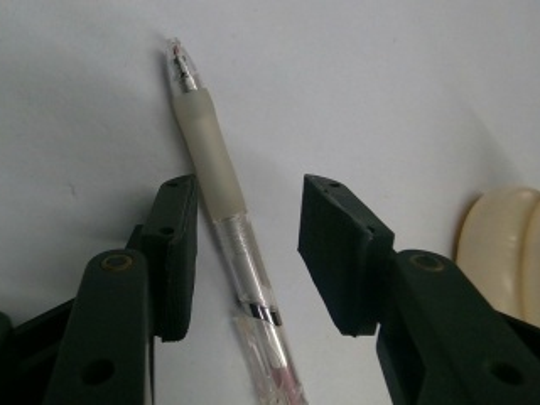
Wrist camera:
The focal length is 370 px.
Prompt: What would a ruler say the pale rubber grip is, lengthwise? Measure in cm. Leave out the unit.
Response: 4

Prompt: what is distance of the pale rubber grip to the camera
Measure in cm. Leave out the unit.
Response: 11

